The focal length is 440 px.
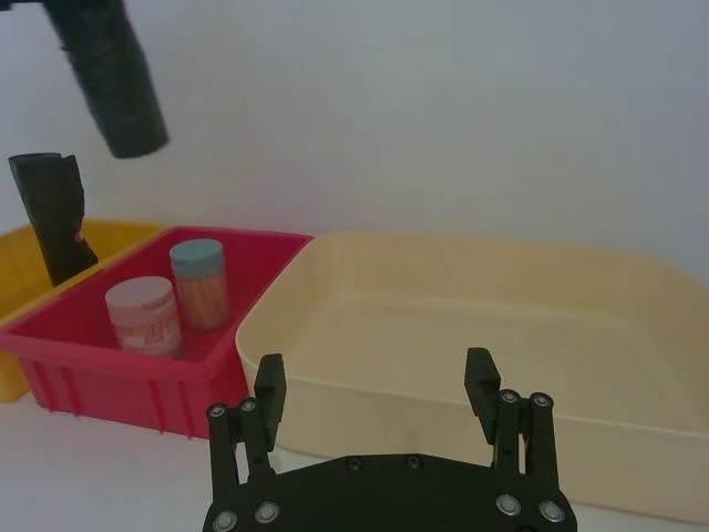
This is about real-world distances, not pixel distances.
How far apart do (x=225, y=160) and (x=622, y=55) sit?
434 mm

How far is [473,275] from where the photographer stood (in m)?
0.459

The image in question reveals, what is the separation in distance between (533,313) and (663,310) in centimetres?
11.2

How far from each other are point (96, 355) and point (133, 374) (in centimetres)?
3.0

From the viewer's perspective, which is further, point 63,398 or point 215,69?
point 215,69

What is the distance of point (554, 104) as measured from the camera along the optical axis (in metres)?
0.410

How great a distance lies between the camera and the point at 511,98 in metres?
0.420

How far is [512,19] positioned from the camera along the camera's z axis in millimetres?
391

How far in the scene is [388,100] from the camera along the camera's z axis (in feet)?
1.500

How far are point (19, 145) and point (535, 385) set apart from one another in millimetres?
717

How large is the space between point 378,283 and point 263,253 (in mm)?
139

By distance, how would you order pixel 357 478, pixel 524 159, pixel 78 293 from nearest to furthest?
pixel 357 478, pixel 78 293, pixel 524 159

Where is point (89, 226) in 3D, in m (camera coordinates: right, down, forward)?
(-0.333, -0.049, 0.538)

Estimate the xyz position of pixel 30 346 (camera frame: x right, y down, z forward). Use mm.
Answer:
(-229, 57, 303)

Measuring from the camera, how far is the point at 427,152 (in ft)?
1.535

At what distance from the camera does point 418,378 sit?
373mm

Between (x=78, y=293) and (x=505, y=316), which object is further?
(x=505, y=316)

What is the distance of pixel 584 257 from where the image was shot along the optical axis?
42.3 centimetres

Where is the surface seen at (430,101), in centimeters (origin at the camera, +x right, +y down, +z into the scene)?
(7.5, -16.9, 44.5)

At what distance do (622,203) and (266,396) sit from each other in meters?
0.415

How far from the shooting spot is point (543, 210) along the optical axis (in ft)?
1.491

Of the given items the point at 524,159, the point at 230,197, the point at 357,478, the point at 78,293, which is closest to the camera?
the point at 357,478
